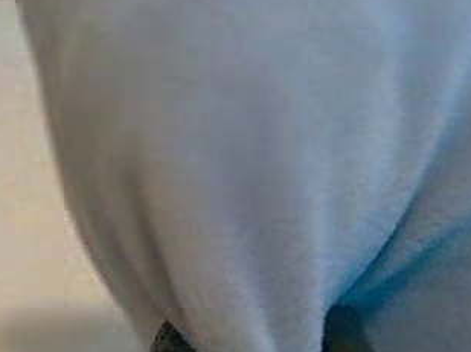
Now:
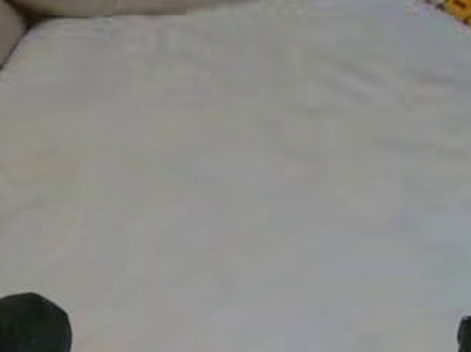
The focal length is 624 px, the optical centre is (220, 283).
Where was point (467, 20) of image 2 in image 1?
hidden
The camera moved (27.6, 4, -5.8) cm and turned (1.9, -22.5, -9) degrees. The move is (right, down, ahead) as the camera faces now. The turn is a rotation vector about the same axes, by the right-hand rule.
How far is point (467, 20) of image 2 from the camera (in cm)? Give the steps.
In image 1: hidden, so can't triangulate
Depth ≈ 89.5 cm
